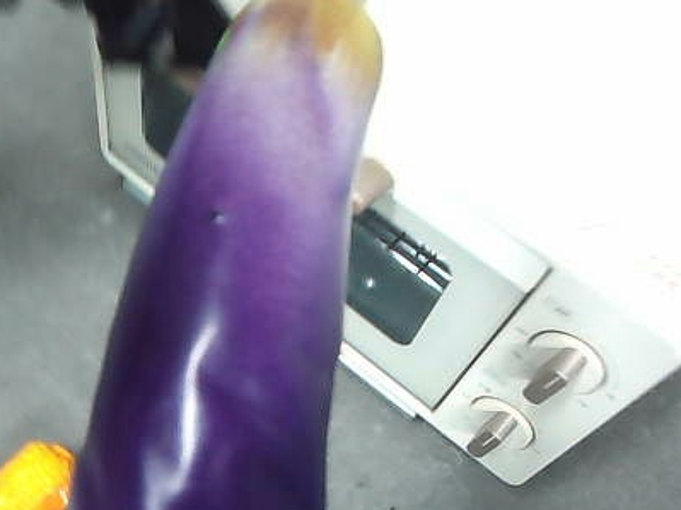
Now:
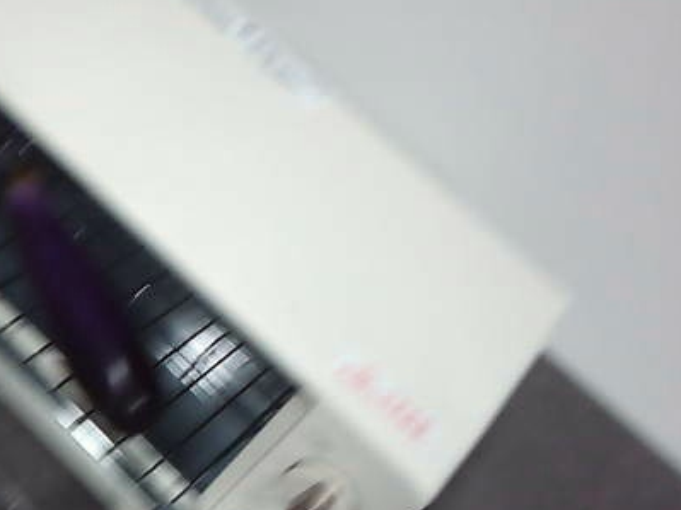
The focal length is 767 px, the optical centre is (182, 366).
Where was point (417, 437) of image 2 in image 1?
[672, 288]
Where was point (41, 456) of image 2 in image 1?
hidden
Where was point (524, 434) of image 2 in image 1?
out of view
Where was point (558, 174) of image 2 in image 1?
out of view
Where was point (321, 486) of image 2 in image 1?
[566, 355]
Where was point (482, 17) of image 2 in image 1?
out of view
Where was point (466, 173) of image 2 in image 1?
out of view
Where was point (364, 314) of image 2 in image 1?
[596, 167]
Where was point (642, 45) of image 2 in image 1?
out of view
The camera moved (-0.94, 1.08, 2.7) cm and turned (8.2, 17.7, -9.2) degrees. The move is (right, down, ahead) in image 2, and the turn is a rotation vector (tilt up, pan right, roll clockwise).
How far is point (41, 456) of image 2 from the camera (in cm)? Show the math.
Match in image 1: hidden, so can't triangulate
Depth by eye ≈ 49.6 cm
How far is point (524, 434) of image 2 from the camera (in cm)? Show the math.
Match in image 1: out of view, so can't triangulate
Depth by eye ≈ 69.0 cm
